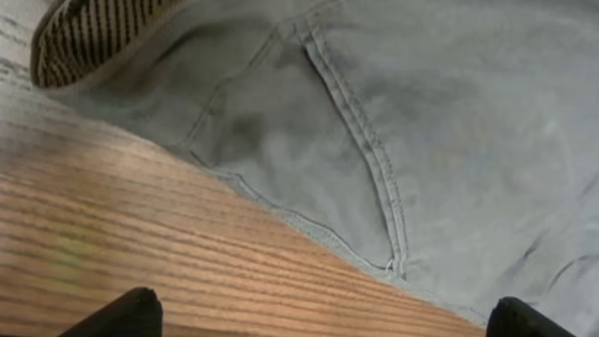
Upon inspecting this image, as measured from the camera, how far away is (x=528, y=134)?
0.200 m

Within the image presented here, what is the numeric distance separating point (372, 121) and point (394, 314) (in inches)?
6.35

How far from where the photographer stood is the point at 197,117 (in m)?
0.150

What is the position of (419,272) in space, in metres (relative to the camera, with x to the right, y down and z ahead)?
(0.064, 0.055, 0.252)

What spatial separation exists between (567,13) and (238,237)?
0.494 feet

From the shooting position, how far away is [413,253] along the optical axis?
0.237 metres

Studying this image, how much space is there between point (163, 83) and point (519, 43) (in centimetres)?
12.3

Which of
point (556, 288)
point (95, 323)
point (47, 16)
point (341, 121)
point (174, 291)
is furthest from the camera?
point (556, 288)

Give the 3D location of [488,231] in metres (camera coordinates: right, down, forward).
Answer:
(0.099, 0.033, 0.243)

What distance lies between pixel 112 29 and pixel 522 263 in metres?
0.254

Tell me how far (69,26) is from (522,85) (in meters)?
0.157

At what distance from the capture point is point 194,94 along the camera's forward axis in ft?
0.473

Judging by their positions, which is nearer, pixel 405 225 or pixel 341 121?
pixel 341 121

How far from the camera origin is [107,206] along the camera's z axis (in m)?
0.166

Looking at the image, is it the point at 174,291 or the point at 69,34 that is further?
the point at 174,291

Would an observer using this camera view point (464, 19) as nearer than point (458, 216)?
Yes

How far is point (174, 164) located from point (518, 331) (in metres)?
0.117

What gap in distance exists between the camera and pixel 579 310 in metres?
0.344

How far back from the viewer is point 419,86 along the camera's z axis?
0.548 ft

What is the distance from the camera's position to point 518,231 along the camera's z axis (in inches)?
9.86

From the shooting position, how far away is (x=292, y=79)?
0.150 m

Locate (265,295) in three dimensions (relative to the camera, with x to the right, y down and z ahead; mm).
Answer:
(-16, 62, 235)

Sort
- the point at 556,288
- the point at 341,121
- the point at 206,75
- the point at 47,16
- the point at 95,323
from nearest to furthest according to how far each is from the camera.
the point at 95,323 < the point at 47,16 < the point at 206,75 < the point at 341,121 < the point at 556,288
